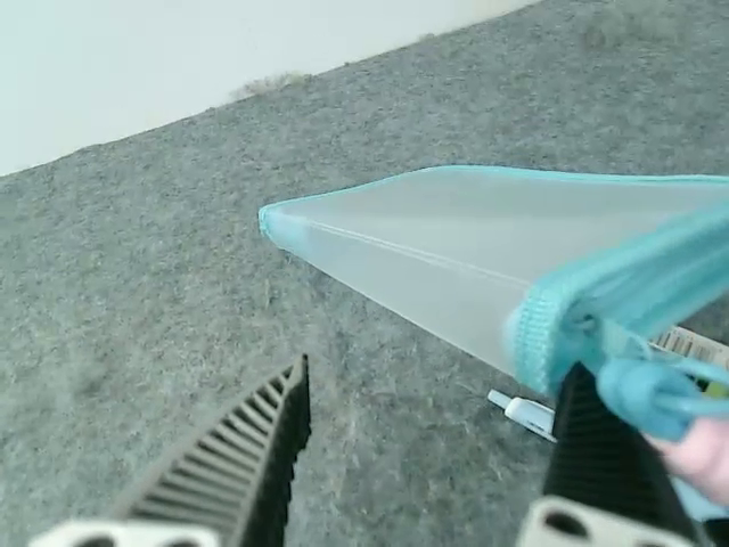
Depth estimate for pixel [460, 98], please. 32.8 cm.
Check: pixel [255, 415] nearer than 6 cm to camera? No.
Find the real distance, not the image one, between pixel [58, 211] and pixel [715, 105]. 40.5 cm.
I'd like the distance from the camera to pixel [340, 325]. 25.4 cm.
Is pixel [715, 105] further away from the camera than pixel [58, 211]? No.
